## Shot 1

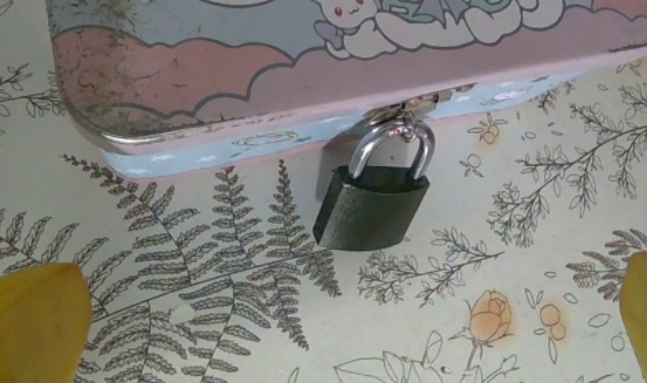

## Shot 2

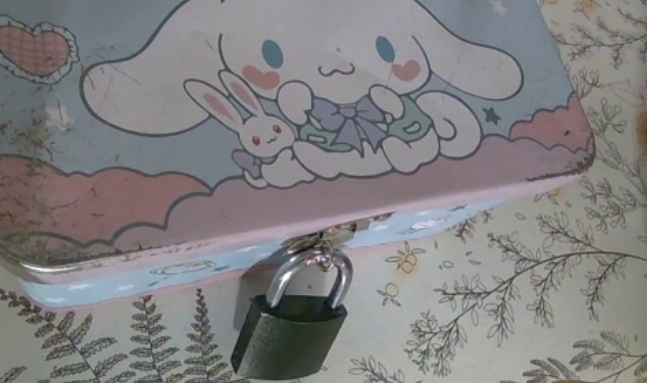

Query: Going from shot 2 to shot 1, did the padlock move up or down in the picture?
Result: up
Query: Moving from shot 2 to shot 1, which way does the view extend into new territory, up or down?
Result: down
